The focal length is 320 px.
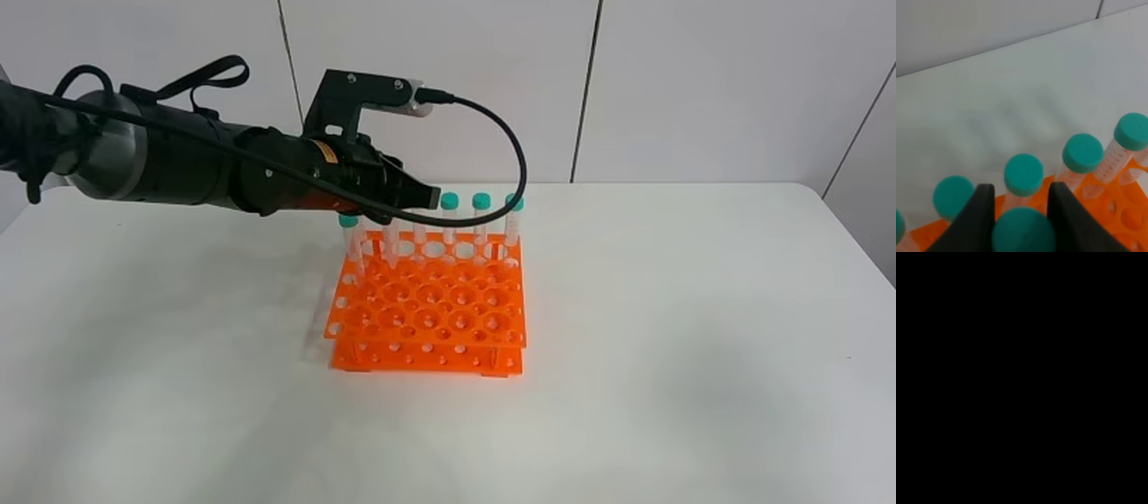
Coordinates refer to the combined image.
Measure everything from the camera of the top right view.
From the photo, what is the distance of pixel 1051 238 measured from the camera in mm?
96

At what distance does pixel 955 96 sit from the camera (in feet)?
1.230

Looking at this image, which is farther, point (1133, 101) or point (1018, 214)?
point (1133, 101)

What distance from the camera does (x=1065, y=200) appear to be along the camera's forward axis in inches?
4.10

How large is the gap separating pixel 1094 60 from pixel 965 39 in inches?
6.41

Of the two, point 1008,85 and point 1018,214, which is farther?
point 1008,85

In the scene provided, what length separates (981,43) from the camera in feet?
1.345

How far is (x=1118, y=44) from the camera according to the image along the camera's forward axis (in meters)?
0.431

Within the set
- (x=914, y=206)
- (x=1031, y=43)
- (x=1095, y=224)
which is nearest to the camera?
(x=1095, y=224)

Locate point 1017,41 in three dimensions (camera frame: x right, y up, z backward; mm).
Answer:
(-6, 114, -435)

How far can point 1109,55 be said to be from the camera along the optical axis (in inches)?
16.47

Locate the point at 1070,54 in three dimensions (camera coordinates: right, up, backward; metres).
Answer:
(0.063, 0.093, -0.418)

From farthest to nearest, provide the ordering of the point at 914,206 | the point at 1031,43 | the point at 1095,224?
1. the point at 1031,43
2. the point at 914,206
3. the point at 1095,224

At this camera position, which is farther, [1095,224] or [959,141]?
[959,141]

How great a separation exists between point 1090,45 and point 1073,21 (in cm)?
4.6

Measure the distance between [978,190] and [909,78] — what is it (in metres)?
0.309

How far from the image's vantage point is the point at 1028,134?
1.141 ft

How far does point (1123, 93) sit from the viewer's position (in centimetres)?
38.2

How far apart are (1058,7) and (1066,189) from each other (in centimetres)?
34.9

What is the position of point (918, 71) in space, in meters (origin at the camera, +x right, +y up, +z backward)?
(-0.127, 0.067, -0.395)

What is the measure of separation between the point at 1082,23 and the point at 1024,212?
40.1 cm

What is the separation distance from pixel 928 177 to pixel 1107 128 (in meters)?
0.194

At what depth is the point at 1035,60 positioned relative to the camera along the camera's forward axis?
1.348 feet
